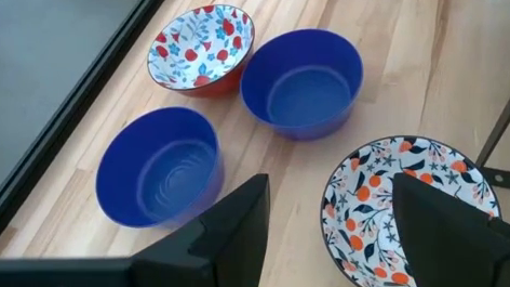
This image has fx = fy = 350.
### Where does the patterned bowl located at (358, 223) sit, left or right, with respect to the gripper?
right

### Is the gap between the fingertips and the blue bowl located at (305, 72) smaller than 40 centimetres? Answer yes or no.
yes

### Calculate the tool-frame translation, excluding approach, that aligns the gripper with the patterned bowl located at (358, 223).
right by 34 millimetres; down by 110 millimetres

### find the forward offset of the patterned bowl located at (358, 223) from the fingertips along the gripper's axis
143 millimetres

